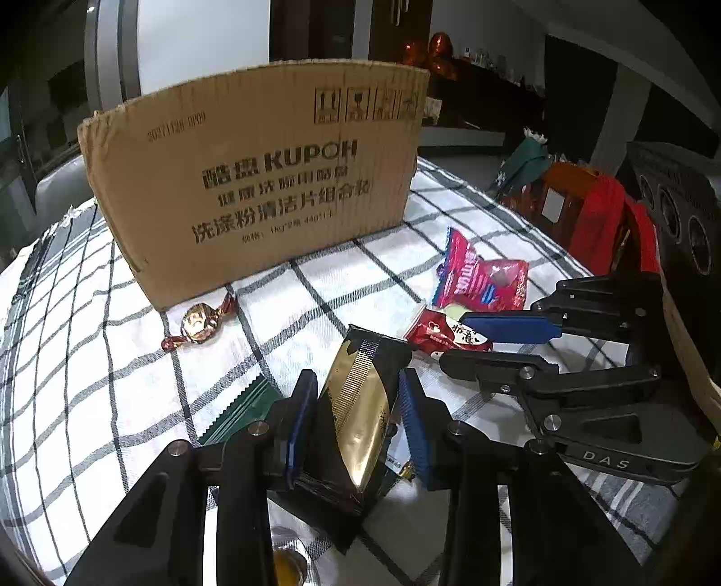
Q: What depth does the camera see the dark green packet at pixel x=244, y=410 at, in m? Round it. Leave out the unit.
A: 0.13
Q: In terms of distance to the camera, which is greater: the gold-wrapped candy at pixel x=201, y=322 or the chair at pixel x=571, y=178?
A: chair
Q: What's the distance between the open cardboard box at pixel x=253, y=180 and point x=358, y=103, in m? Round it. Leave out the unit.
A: 0.08
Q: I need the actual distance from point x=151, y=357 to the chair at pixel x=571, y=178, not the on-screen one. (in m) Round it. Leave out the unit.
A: 0.67
